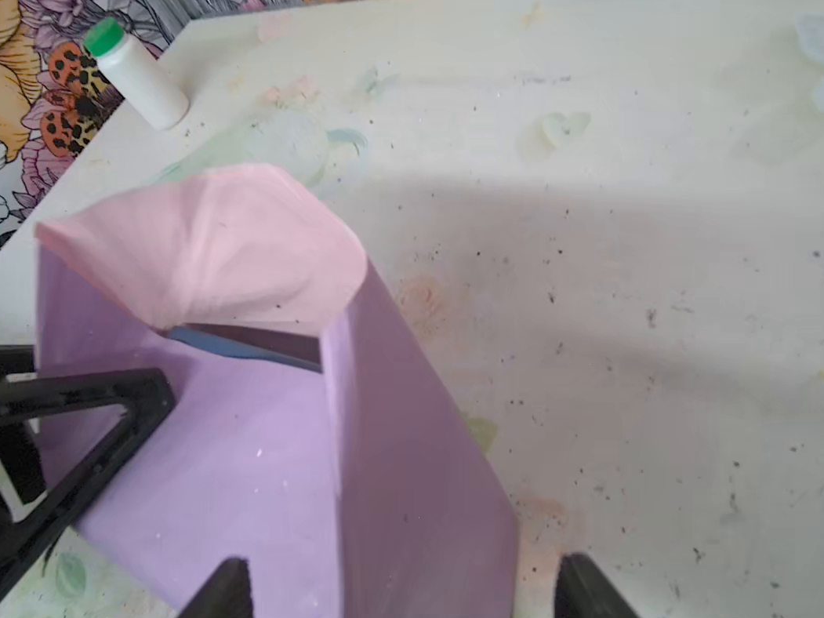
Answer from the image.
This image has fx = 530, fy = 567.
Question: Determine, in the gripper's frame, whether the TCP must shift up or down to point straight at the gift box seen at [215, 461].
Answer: down

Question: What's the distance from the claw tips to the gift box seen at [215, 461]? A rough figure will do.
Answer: about 96 millimetres

